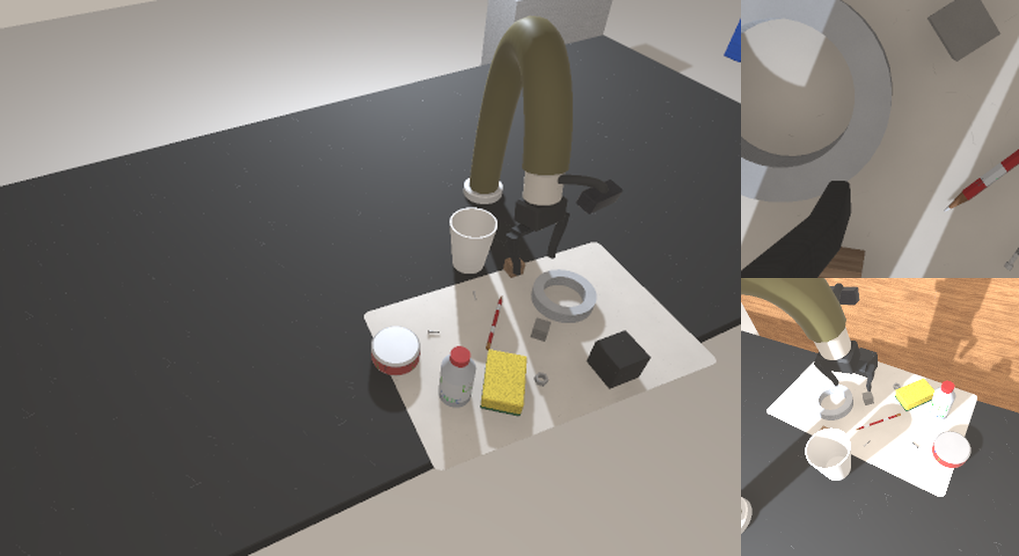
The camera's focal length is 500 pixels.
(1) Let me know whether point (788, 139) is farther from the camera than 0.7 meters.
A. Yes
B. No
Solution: B.
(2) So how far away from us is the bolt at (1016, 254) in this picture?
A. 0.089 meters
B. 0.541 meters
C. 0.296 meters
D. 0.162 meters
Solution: C.
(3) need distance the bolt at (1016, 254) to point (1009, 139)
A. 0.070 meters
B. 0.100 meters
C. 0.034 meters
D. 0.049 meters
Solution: A.
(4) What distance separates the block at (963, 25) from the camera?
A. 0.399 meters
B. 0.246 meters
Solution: B.
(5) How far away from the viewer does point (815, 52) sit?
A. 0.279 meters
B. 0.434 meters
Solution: A.
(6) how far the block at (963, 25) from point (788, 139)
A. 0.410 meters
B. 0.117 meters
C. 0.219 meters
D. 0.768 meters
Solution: B.
